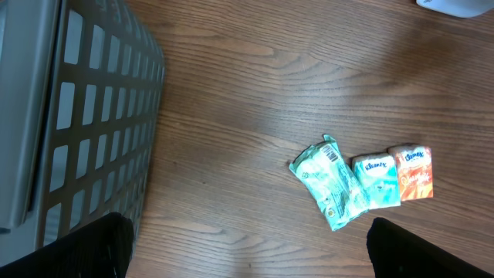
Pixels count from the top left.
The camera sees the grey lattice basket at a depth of 17.1 centimeters.
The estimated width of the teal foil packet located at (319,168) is 6.4 centimeters.
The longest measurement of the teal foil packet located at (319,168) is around 11.6 centimeters.
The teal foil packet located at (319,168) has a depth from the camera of 35.7 centimeters.
